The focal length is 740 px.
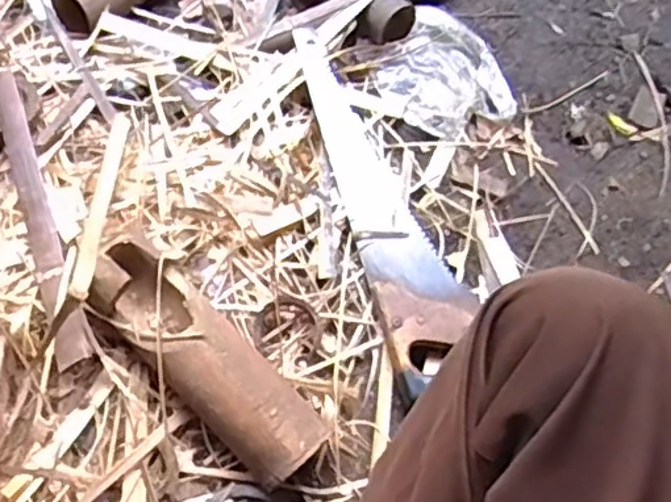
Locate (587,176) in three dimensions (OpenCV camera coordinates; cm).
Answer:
(32.3, -9.7, 98.1)

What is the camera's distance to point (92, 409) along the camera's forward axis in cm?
70.8

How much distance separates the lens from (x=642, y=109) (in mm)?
1064

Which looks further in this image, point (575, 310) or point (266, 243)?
point (266, 243)

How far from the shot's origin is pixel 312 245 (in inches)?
32.87

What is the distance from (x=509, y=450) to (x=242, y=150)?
1.718ft

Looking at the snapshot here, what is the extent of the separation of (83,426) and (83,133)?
1.170ft

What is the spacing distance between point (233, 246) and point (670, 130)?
25.26 inches

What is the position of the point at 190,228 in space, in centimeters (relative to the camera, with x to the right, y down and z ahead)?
(-15.9, -2.5, 79.6)

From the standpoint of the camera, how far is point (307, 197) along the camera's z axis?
0.84m

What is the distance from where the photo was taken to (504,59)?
107.4 cm

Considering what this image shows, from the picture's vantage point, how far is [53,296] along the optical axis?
0.71 m

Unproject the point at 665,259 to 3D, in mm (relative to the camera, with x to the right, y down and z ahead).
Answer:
(409, 10, 962)

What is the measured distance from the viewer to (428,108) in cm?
98.7

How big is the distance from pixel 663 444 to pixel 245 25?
799mm

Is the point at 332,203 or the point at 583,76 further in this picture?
the point at 583,76

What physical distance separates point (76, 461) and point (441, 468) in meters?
0.39

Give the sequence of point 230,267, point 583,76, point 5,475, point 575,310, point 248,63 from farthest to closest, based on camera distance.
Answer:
point 583,76 > point 248,63 > point 230,267 > point 5,475 > point 575,310

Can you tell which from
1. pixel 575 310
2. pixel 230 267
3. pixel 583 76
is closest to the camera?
pixel 575 310

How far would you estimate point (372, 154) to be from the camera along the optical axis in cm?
91.7

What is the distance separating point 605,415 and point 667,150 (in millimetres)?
740

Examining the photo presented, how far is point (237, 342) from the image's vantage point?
0.72 meters

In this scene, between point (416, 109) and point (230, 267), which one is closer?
point (230, 267)
